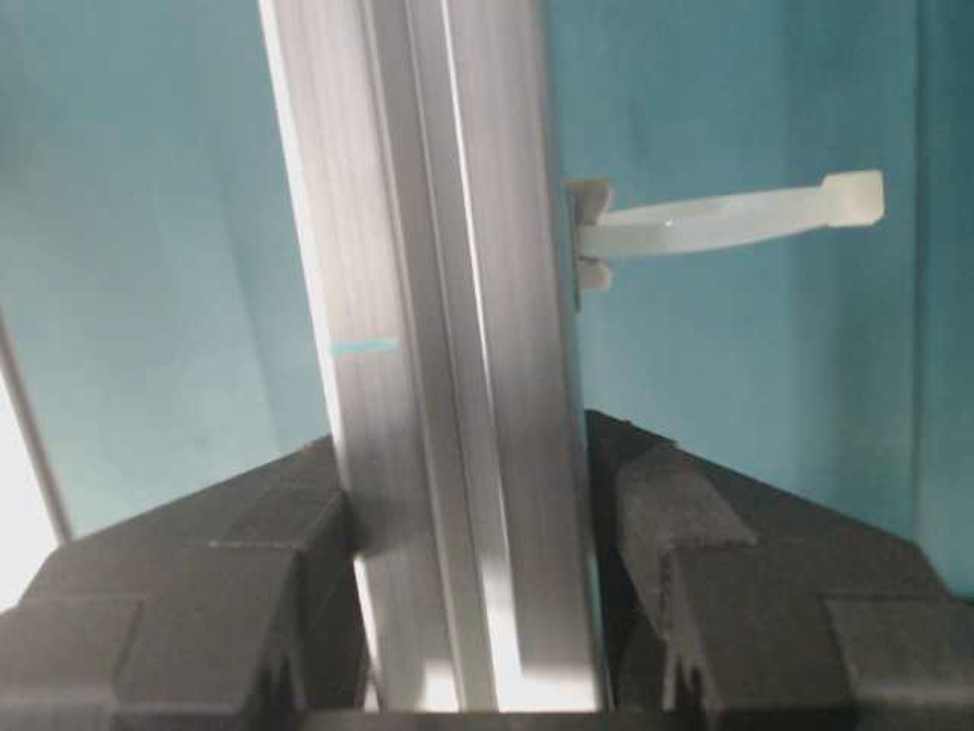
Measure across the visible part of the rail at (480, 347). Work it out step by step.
Actual size ≈ 3.1 cm
Opposite edges: (321, 372), (572, 334)
Size in the image = sqrt((572 - 321)^2 + (372 - 334)^2) = 254 px
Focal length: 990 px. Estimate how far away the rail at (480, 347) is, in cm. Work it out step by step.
Distance = focal length * actual size / size in the image = 990 * 3.1 / 254 = 12.1 cm
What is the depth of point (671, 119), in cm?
46.7
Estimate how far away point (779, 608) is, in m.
0.079
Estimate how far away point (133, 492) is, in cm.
55.4
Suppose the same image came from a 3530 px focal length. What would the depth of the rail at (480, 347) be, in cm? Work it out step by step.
Distance = focal length * actual size / size in the image = 3530 * 3.1 / 254 = 43.1 cm
